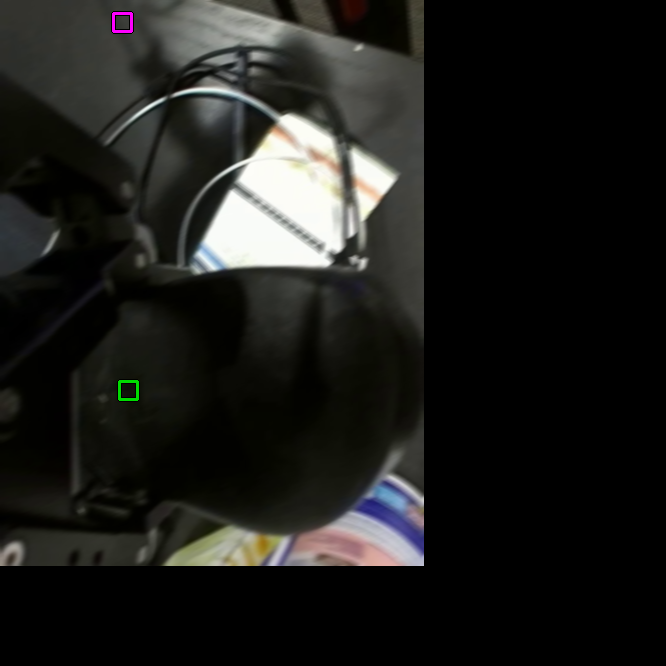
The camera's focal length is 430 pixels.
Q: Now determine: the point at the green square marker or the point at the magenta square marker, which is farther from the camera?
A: point at the magenta square marker
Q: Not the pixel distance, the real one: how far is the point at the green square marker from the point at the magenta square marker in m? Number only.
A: 0.388
